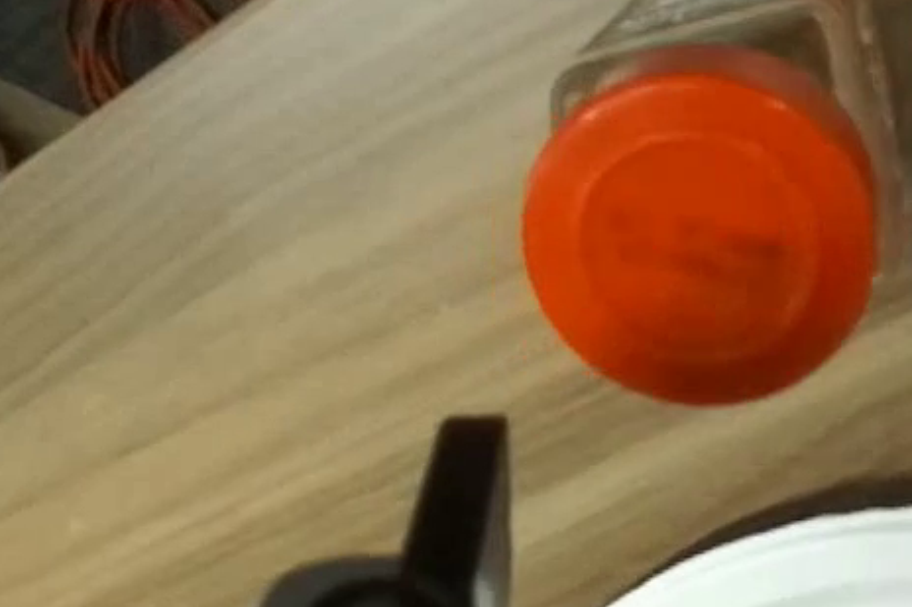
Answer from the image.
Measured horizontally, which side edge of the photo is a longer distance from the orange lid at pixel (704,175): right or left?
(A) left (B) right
A
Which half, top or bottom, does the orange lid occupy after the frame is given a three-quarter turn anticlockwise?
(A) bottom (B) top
A
